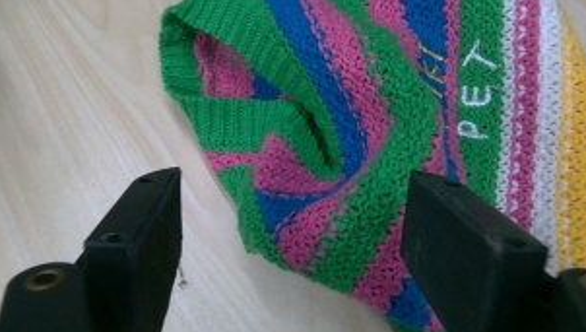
Query: Is it the case that the surface at (x=458, y=43) is closer to the camera than the surface at (x=392, y=82)?
Result: No.
Query: Is it the case that the surface at (x=522, y=47) is closer to the camera than the surface at (x=321, y=255)?
Result: No.
Query: Is it the case that the surface at (x=305, y=228) is closer to the camera than the surface at (x=193, y=317)?
Result: Yes.
Query: Compute the norm of the vector from the surface at (x=193, y=317) to the surface at (x=458, y=43).
Result: 0.147 m.
Query: The surface at (x=392, y=82) is how far from the surface at (x=276, y=90)?
Result: 0.056 m.
